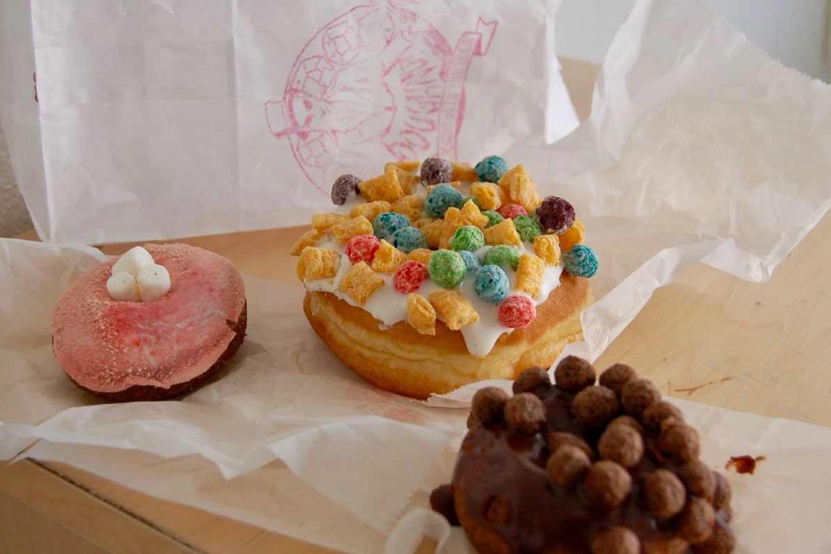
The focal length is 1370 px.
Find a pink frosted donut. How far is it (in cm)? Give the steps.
Location: (152, 327)
Endpoints: (55, 358), (245, 297)
Size in pixels = √((245 - 55)² + (358 - 297)²) = 200 px
Physical size ≈ 7.1 cm
Depth = focal length · physical size / size in pixels = 1370 · 7.1 / 200 = 48.6 cm
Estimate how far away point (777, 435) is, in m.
0.458
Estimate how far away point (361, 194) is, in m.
0.554
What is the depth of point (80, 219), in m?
0.564
